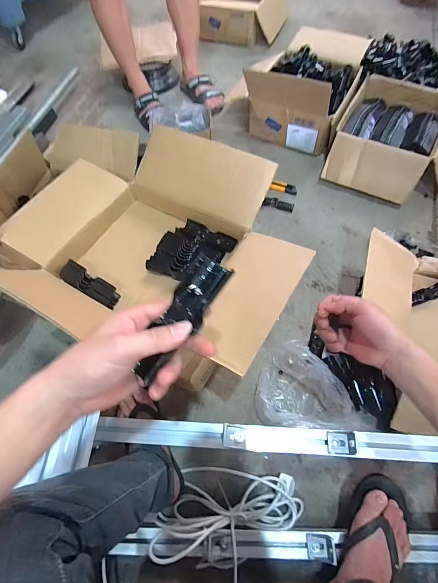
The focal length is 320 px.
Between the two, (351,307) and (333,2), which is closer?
(351,307)

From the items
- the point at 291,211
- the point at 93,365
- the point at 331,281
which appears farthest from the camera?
the point at 291,211

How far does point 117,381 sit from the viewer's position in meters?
0.263

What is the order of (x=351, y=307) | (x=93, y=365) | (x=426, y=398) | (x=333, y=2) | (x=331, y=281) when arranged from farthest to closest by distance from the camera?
1. (x=333, y=2)
2. (x=331, y=281)
3. (x=351, y=307)
4. (x=426, y=398)
5. (x=93, y=365)

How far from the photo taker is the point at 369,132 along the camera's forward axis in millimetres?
1028

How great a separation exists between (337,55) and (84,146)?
3.110ft

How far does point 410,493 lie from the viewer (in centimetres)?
63.5

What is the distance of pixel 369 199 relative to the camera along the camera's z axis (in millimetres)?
982

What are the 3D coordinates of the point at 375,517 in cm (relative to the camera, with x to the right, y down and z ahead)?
(26.3, 38.0, 52.9)

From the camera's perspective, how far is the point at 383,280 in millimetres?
675

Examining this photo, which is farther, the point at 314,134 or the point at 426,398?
the point at 314,134

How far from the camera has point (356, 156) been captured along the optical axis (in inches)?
37.53

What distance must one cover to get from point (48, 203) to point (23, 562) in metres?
0.599

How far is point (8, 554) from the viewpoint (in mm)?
247

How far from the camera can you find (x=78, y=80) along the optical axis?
53.01 inches

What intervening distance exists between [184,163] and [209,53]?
44.87 inches

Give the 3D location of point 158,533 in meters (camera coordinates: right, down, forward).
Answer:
(-0.110, 0.438, 0.572)

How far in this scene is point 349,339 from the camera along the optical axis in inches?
18.44

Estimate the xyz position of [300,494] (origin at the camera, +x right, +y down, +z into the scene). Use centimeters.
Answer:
(16.3, 40.5, 63.1)

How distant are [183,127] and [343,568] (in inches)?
46.99

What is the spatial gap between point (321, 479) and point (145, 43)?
164.4 cm

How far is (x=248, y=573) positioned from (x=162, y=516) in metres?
0.187
